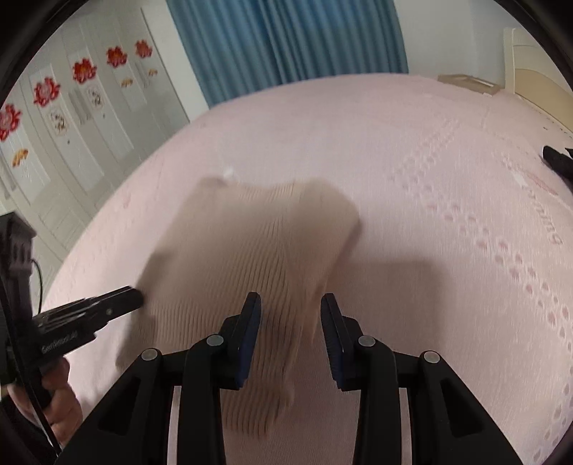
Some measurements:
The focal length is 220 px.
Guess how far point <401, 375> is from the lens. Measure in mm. 62 millimeters
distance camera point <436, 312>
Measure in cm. 14.6 centimeters
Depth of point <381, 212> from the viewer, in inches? 9.2 inches
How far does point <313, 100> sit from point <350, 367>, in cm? 79.3 centimeters
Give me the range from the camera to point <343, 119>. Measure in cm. 45.3 centimeters
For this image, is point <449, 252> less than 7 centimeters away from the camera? no
